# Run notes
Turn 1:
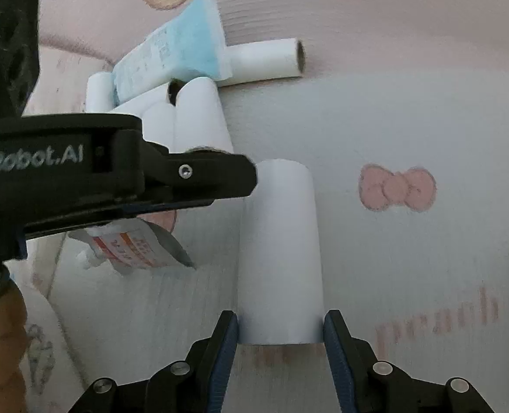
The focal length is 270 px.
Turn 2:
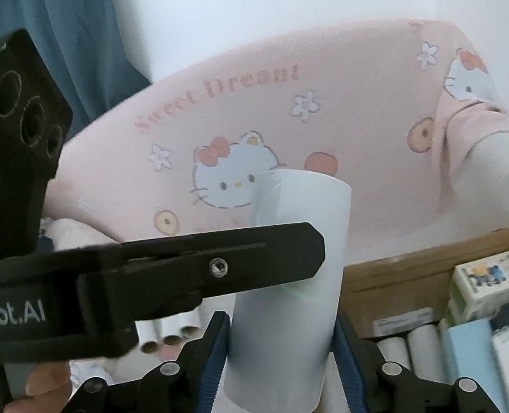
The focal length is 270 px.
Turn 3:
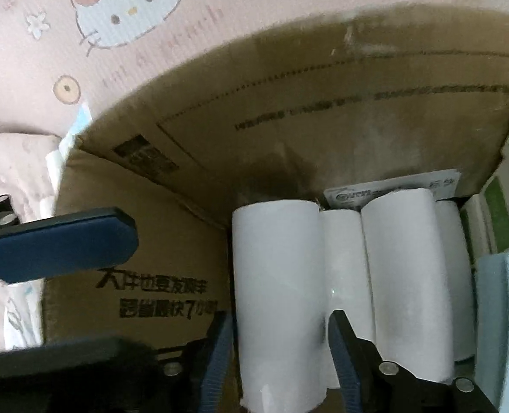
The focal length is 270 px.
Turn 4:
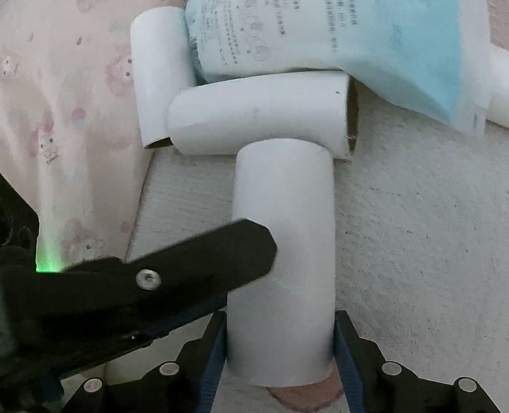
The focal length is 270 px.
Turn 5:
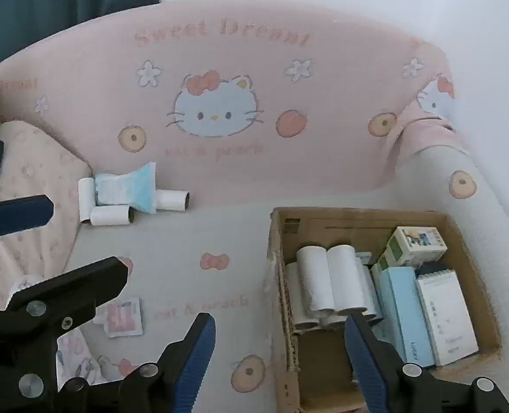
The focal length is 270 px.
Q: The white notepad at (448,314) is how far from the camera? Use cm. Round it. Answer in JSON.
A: {"answer_cm": 28}
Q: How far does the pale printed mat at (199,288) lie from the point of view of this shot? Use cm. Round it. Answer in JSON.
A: {"answer_cm": 47}
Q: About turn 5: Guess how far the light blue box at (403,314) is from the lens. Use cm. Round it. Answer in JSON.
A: {"answer_cm": 30}
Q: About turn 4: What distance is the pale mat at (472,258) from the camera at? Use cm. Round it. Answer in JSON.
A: {"answer_cm": 8}
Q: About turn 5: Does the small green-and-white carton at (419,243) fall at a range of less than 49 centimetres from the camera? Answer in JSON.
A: {"answer": true}
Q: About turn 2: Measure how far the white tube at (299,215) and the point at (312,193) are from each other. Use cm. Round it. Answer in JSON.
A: {"answer_cm": 1}
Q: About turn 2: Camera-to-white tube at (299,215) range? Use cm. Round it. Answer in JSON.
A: {"answer_cm": 10}
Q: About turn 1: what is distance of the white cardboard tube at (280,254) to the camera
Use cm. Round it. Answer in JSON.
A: {"answer_cm": 12}
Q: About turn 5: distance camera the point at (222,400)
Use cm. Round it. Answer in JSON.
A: {"answer_cm": 34}
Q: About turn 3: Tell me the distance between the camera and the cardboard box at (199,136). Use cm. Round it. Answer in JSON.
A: {"answer_cm": 11}
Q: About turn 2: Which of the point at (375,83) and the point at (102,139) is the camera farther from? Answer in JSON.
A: {"answer": "point at (102,139)"}
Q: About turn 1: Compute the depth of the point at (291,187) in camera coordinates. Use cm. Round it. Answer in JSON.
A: {"answer_cm": 13}
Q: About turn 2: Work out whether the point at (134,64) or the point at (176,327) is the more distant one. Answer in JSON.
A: {"answer": "point at (134,64)"}
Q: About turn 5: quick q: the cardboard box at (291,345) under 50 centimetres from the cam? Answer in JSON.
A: {"answer": true}
